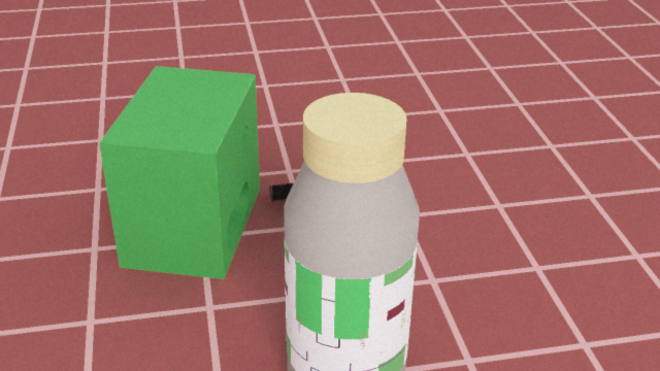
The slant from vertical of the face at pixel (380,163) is 0°.
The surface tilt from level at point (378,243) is 71°.
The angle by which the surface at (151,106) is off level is 0°.
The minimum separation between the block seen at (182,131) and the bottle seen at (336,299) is 51 millimeters.
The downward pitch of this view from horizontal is 34°.
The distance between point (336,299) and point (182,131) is 108 millimeters.
